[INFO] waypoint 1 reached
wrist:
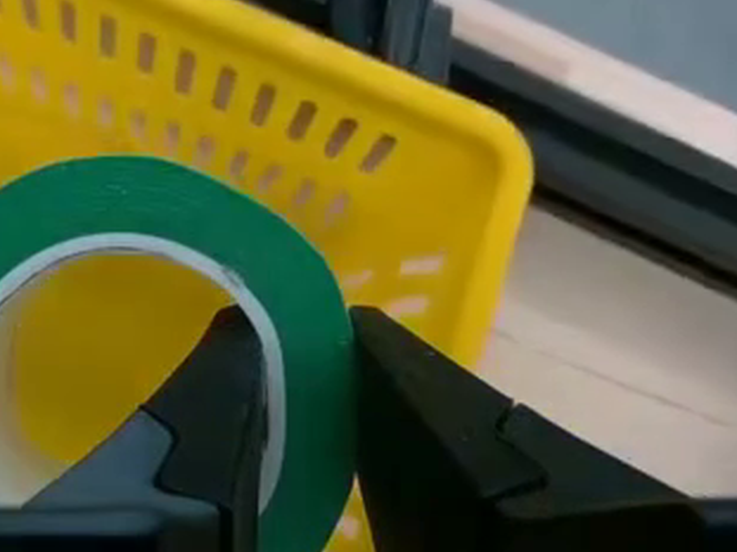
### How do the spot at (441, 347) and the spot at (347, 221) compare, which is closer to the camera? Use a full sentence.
In the comparison between the spot at (441, 347) and the spot at (347, 221), the closer to the camera is the spot at (441, 347).

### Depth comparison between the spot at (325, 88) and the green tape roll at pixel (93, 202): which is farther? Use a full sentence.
Given the spot at (325, 88) and the green tape roll at pixel (93, 202), the farther one from the lens is the spot at (325, 88).

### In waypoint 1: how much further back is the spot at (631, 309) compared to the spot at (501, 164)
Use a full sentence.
Taking the spot at (501, 164) as the reference, the spot at (631, 309) is farther away by 6.8 centimetres.

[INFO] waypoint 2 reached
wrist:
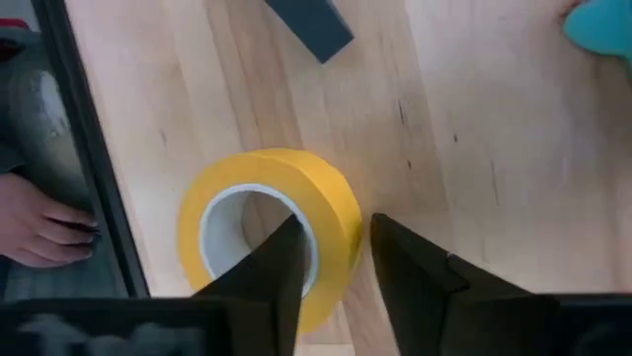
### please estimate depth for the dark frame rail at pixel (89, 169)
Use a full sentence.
The dark frame rail at pixel (89, 169) lies at roughly 15.6 centimetres from the camera.

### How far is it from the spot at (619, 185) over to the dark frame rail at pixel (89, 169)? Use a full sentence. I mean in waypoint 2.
In the real scene, the spot at (619, 185) and the dark frame rail at pixel (89, 169) are separated by 20.5 centimetres, point to point.

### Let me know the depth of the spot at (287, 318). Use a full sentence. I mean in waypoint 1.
The estimated depth of the spot at (287, 318) from the camera is 10.2 centimetres.

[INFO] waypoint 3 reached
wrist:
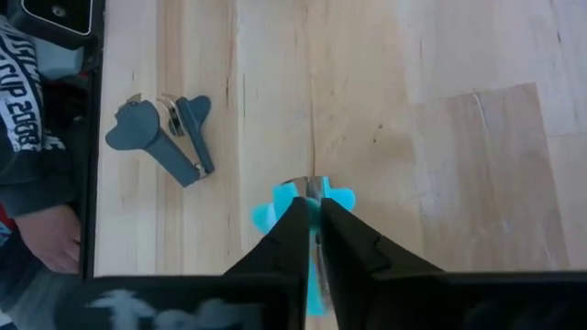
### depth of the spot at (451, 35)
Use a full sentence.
Seen from the camera, the spot at (451, 35) lies at a depth of 11.9 centimetres.

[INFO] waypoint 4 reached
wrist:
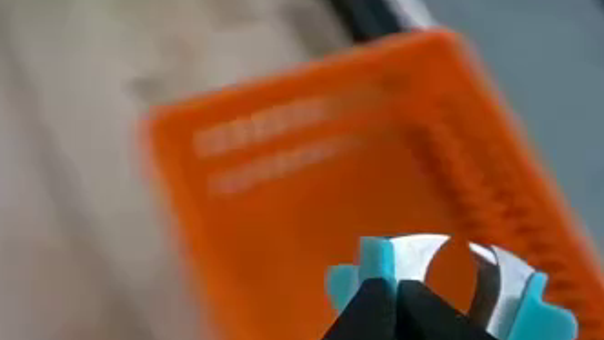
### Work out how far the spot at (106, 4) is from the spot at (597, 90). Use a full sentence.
Measured point to point, the spot at (106, 4) and the spot at (597, 90) are 124.7 centimetres apart.

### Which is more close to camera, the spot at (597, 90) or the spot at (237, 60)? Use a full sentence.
Depth-wise, of the spot at (597, 90) and the spot at (237, 60), the nearer is the spot at (237, 60).

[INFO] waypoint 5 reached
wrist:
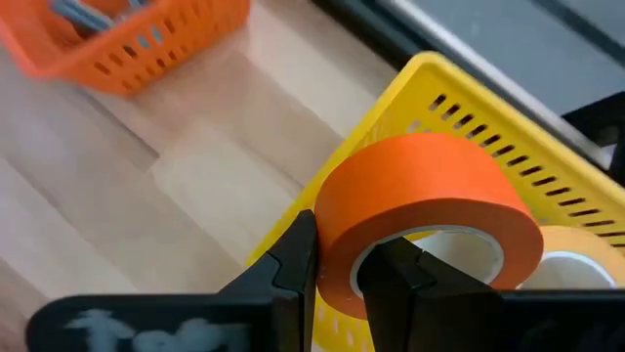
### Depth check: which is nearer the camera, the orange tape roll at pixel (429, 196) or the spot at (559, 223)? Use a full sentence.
Of the two, the orange tape roll at pixel (429, 196) and the spot at (559, 223), the one nearest the camera is the orange tape roll at pixel (429, 196).

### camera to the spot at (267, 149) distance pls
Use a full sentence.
The spot at (267, 149) appears at a camera distance of 17.9 centimetres.

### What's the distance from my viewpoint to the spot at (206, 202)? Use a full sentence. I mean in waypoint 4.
From where the picture was taken, the spot at (206, 202) is about 22.0 centimetres away.

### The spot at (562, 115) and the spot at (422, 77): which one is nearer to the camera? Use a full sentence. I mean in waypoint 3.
In the depth comparison of the spot at (562, 115) and the spot at (422, 77), the closer one is the spot at (562, 115).

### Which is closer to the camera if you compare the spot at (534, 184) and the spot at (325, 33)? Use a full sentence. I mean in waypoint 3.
In the comparison between the spot at (534, 184) and the spot at (325, 33), the closer to the camera is the spot at (534, 184).

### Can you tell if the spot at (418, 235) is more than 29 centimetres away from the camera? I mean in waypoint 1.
no

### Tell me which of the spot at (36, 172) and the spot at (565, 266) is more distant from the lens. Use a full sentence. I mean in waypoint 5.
Of the spot at (36, 172) and the spot at (565, 266), the camera is farther from the spot at (36, 172).

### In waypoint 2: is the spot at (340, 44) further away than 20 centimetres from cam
no

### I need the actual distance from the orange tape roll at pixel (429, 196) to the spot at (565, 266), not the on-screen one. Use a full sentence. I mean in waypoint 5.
The spot at (565, 266) lies at a distance from the orange tape roll at pixel (429, 196) of about 8.9 centimetres.

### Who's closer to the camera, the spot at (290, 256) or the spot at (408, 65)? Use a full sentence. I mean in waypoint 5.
Between the spot at (290, 256) and the spot at (408, 65), the lens is nearest to the spot at (290, 256).

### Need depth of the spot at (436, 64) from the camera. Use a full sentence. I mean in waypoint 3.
The estimated depth of the spot at (436, 64) from the camera is 12.1 centimetres.

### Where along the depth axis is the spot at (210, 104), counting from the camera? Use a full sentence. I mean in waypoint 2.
From the lens, the spot at (210, 104) is about 12.7 centimetres away.

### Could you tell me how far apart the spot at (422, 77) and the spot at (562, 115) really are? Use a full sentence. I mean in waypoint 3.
The straight-line distance between the spot at (422, 77) and the spot at (562, 115) is 4.8 centimetres.

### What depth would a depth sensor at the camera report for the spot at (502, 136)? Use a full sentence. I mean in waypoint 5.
The camera's distance to the spot at (502, 136) comes out to 13.4 centimetres.

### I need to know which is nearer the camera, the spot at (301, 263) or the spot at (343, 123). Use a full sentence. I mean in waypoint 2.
Comparing how far the spot at (301, 263) and the spot at (343, 123) are from the camera, the nearer is the spot at (301, 263).

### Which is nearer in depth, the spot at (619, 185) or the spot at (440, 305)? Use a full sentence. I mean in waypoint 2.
When the spot at (619, 185) and the spot at (440, 305) are compared by distance to the camera, the closer is the spot at (440, 305).

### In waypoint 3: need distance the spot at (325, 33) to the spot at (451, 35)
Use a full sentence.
In the real scene, the spot at (325, 33) and the spot at (451, 35) are separated by 5.7 centimetres, point to point.

